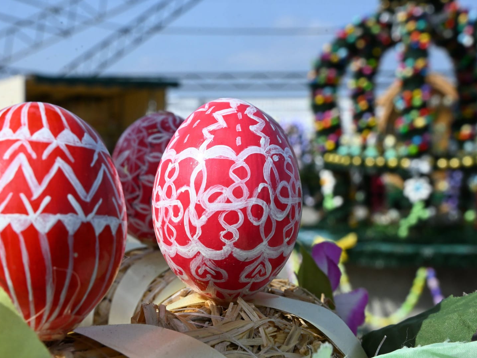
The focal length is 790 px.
What's the camera depth reading for the green artificial leaf at (434,325), in centimetres? Roughly is fine. -> 24
